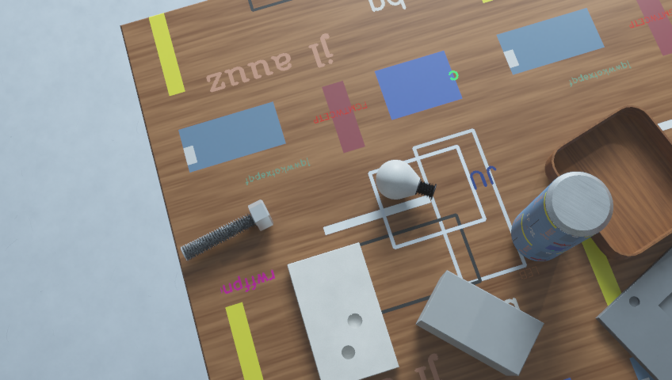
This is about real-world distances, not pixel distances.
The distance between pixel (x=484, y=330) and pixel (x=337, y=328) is 0.135 metres.
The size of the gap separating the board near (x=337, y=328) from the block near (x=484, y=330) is 0.028 metres.
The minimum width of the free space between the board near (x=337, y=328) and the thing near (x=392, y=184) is 0.051 metres.
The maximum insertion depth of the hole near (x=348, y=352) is 0.007 metres.
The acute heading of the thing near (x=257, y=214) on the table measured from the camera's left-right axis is 28°.
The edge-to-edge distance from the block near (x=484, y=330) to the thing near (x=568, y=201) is 0.057 metres.
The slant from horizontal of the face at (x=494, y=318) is 0°.
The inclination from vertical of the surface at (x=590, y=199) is 90°.
